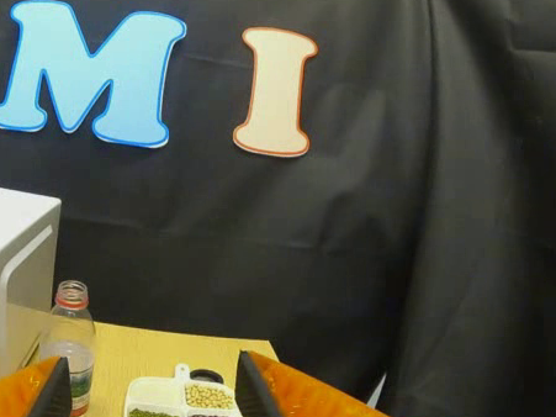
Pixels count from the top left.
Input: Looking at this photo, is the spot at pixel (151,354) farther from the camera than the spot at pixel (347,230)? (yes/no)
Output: No
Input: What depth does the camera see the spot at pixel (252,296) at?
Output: Around 0.828m
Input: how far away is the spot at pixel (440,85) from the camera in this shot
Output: Around 0.776m
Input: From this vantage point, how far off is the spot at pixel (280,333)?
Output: Around 0.867m
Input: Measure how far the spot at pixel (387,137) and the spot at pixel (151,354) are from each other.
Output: Around 0.681m
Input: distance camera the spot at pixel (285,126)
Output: Around 0.795m
